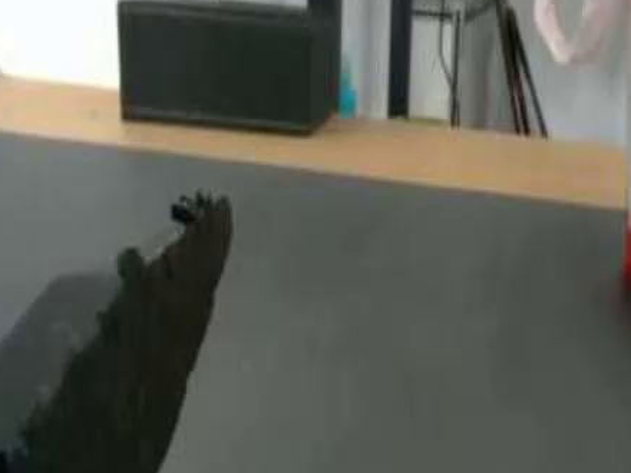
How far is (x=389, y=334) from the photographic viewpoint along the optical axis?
39.9cm

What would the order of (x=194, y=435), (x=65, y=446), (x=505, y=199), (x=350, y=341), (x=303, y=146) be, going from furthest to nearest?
(x=303, y=146) → (x=505, y=199) → (x=350, y=341) → (x=194, y=435) → (x=65, y=446)

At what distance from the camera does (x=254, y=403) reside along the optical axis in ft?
1.142

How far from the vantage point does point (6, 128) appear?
77.0cm

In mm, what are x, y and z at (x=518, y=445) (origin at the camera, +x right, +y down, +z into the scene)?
(94, 73, 312)

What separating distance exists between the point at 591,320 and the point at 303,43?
419mm

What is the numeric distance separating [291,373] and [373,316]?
71 mm

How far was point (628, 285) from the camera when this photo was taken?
44.5 cm

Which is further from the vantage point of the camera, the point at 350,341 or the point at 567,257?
the point at 567,257

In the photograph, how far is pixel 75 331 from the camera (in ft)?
0.321

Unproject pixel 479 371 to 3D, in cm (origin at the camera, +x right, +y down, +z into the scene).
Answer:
(8.8, 5.5, 36.4)

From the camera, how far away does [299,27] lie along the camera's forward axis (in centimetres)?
73.1

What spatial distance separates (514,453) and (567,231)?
26.1cm

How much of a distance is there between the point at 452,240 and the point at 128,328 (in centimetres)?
43.4

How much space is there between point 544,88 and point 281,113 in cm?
235.0

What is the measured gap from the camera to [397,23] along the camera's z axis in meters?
1.496

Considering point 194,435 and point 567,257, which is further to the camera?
point 567,257

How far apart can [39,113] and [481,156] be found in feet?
1.563

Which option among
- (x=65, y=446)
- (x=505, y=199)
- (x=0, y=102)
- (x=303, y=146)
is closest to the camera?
(x=65, y=446)

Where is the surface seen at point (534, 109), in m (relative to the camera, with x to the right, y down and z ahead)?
(0.915, -0.398, 2.800)

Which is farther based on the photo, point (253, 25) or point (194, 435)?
point (253, 25)

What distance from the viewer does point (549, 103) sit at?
9.351 feet

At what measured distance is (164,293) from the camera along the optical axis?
115 mm
